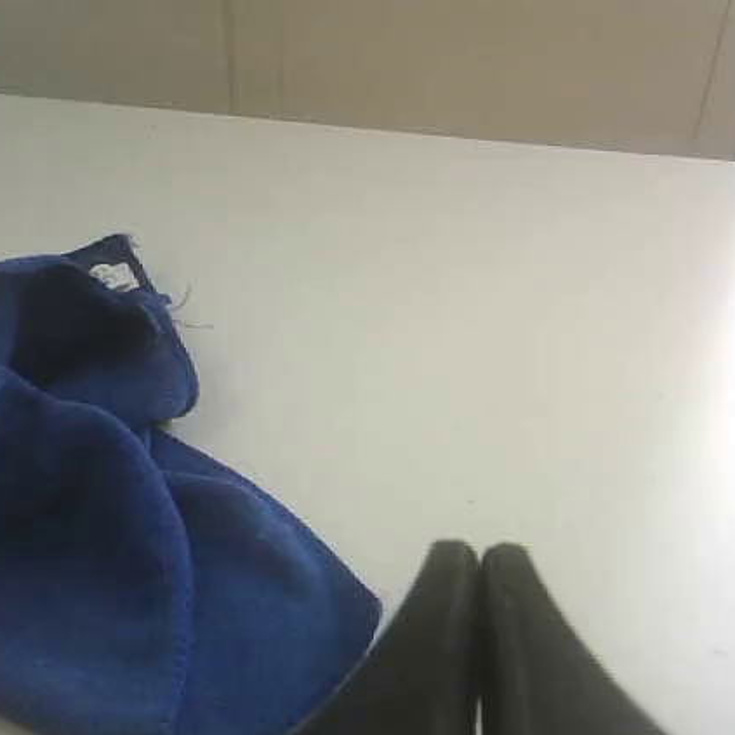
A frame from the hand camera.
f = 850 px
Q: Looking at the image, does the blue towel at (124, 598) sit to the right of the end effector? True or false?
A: False.
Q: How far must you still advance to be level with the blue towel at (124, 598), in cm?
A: 15.7 cm.
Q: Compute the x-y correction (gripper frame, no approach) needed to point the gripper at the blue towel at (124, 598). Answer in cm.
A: Left: 12.1 cm, down: 10.4 cm.
